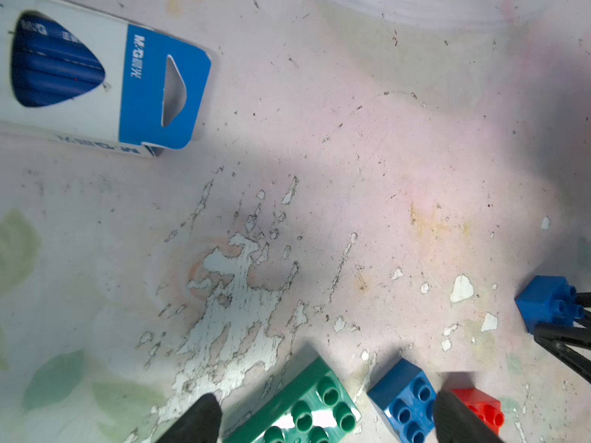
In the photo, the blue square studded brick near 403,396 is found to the right of the gripper.
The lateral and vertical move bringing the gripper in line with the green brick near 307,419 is 0.01m to the left and 0.04m down.
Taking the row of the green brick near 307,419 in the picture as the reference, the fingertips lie above it.
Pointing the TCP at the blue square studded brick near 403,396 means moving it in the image down.
